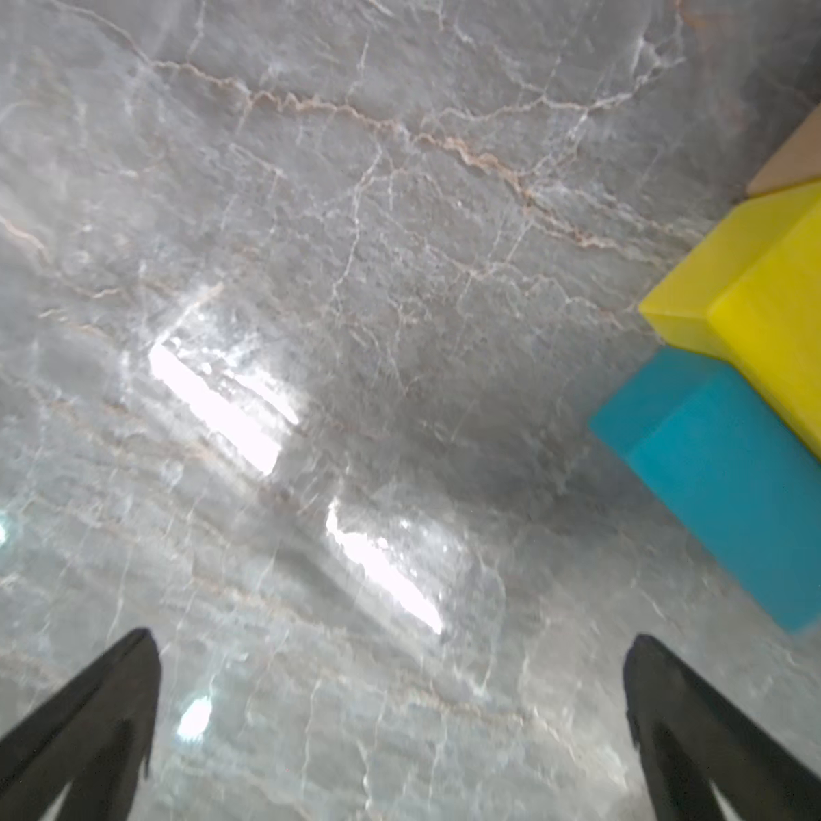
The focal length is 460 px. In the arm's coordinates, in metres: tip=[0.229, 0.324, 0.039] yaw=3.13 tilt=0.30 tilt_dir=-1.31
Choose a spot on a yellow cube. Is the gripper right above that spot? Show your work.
Yellow cube: pixel (813, 292)
Where the gripper would land: (398, 577)
Offset right in the picture ≈ 0.069 m
Offset up in the picture ≈ 0.069 m
Picture right, in the arm's axes = (cos(yaw), sin(yaw)) = (cos(3.13), sin(3.13)) = (-1.000, 0.012)
Picture up, in the arm's axes = (-sin(yaw), cos(yaw)) = (-0.012, -1.000)
Move = offset right × picture right + offset up × picture up = 0.069 × (-1.000, 0.012) + 0.069 × (-0.012, -1.000) = (-0.070, -0.068) m
Goal = tip + move = (0.229, 0.324) + (-0.070, -0.068) = (0.159, 0.256) m
Length of the move = √((-0.070)² + (-0.068)²) = 0.098 m
Lined up (within 0.02 m)? 0.098 ≥ 0.02, so no
